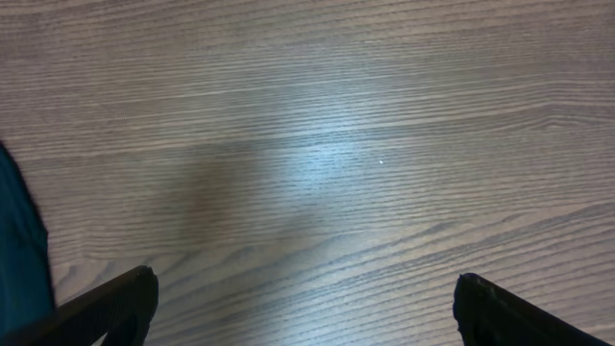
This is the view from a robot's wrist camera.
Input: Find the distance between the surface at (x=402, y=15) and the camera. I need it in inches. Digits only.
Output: 11.3
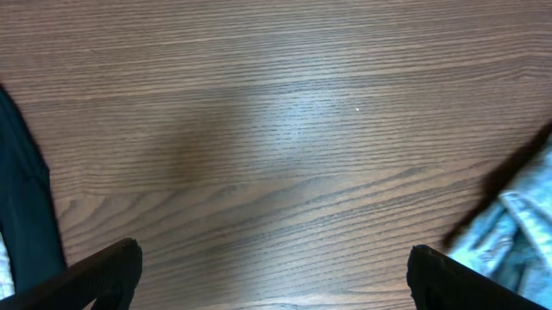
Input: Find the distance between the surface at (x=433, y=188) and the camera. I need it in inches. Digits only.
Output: 11.2
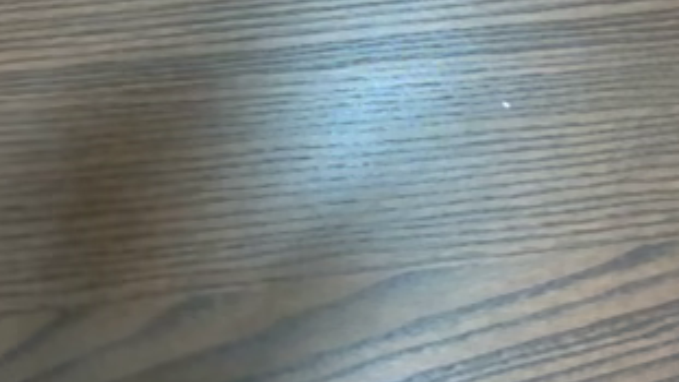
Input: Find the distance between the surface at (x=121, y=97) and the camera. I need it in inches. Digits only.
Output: 10.5
